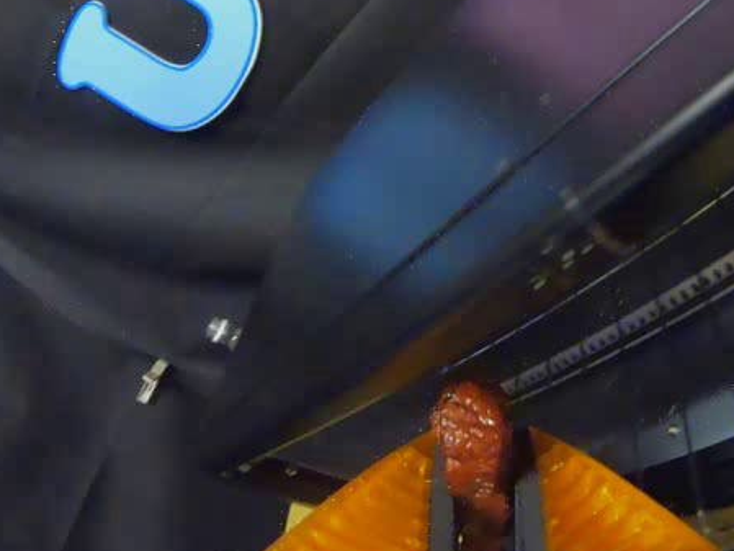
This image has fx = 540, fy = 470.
**what is distance between the spot at pixel column 378, row 38 and the spot at pixel column 147, row 404
(Unit: m)**
about 0.829 m

**What's the spatial distance between the spot at pixel column 31, row 340 and the spot at pixel column 82, row 10, in m?**
about 0.701 m

**Is the spot at pixel column 172, row 303 in front of the spot at pixel column 378, row 38, as seen from the camera?**
no

**Please tell me the depth of the spot at pixel column 82, row 10 as seen from the camera. (Unit: m)**
about 0.620 m

